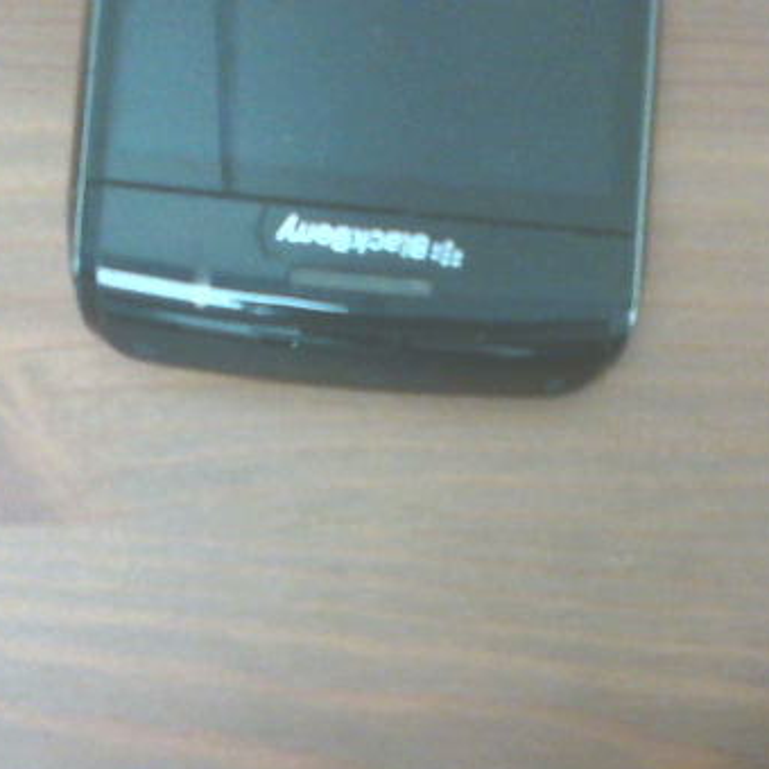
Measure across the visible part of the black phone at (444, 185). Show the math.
True size ≈ 5.9 cm
Edge pixels: (74, 164), (648, 198)
Size in the image = √((648 − 74)² + (198 − 164)²) = 575 px
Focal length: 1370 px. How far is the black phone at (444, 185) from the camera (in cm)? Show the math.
Depth = focal length × true size / size in the image = 1370 × 5.9 / 575 = 14.1 cm
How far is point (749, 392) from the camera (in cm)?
15.5
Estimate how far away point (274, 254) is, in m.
0.138
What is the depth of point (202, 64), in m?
0.139
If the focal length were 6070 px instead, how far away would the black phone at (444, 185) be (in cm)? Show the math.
Depth = focal length × true size / size in the image = 6070 × 5.9 / 575 = 62.3 cm
